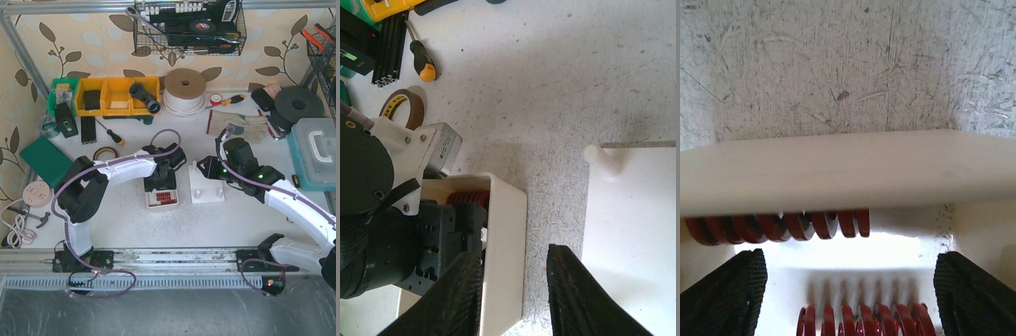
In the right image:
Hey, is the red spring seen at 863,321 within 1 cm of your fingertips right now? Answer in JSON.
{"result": false}
